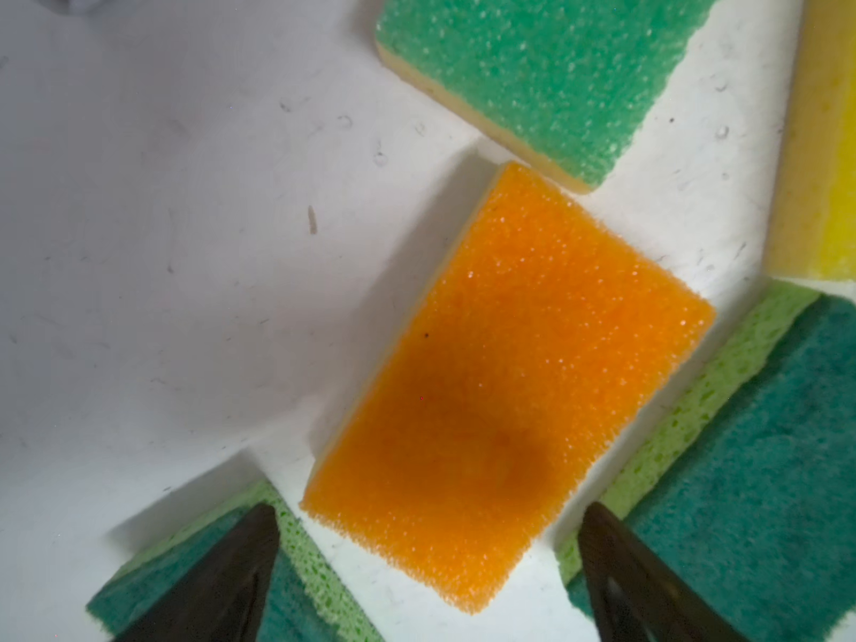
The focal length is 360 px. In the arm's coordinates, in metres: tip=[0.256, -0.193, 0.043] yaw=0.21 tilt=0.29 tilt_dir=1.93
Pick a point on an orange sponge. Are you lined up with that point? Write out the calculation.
Orange sponge: at (508, 383)
Going straight down, the gripper lands at: (424, 478)
Offset right in the image ≈ 0.025 m
Offset up in the image ≈ 0.030 m
Image right, in the arm's axes = (cos(yaw), sin(yaw)) = (cos(0.21), sin(0.21)) = (0.978, 0.208)
Image up, in the arm's axes = (-sin(yaw), cos(yaw)) = (-0.208, 0.978)
Move = offset right × image right + offset up × image up = 0.025 × (0.978, 0.208) + 0.030 × (-0.208, 0.978) = (0.018, 0.035) m
Target = tip + move = (0.256, -0.193) + (0.018, 0.035) = (0.274, -0.158) m
Distance to move = √(0.018² + 0.035²) = 0.039 m
Lined up (within 0.02 m)? 0.039 ≥ 0.02, so no
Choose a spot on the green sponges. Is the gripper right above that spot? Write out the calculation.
Green sponges: at (803, 444)
Going straight down, the gripper lands at: (424, 478)
Offset right in the image ≈ 0.107 m
Offset up in the image ≈ 0.015 m
Image right, in the arm's axes = (cos(yaw), sin(yaw)) = (cos(0.21), sin(0.21)) = (0.978, 0.208)
Image up, in the arm's axes = (-sin(yaw), cos(yaw)) = (-0.208, 0.978)
Move = offset right × image right + offset up × image up = 0.107 × (0.978, 0.208) + 0.015 × (-0.208, 0.978) = (0.102, 0.037) m
Target = tip + move = (0.256, -0.193) + (0.102, 0.037) = (0.358, -0.156) m
Distance to move = √(0.102² + 0.037²) = 0.109 m
Lined up (within 0.02 m)? 0.109 ≥ 0.02, so no
